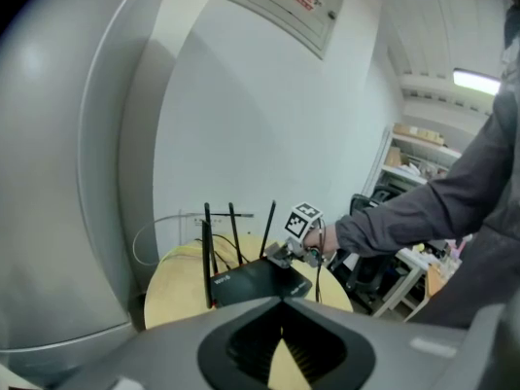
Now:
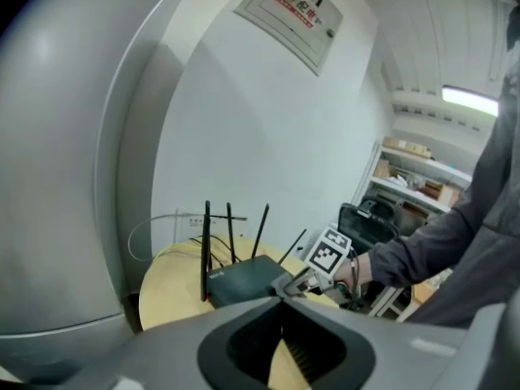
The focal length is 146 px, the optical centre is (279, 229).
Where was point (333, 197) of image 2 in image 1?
[344, 189]
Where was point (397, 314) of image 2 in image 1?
[410, 309]
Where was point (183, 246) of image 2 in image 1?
[188, 248]
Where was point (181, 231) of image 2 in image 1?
[186, 233]
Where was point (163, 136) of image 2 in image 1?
[160, 135]
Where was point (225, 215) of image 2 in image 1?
[229, 214]
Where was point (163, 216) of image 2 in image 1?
[167, 217]
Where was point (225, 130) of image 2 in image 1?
[225, 124]
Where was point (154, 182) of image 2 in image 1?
[154, 184]
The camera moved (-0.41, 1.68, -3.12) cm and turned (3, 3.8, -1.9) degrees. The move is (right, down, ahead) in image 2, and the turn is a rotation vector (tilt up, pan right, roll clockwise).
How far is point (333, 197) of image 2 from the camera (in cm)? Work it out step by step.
Same point in image 1: (344, 189)
Lens distortion: small
Without the rotation = (344, 189) rotated by (-3, -3.8, 1.9) degrees = (333, 200)
Parallax in y = 200 − 197 = 3 px, too small to triangulate
Depth ≈ 114.4 cm
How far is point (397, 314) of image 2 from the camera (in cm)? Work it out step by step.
Same point in image 1: (410, 309)
Lens distortion: too large to triangulate
Depth ≈ 154.1 cm
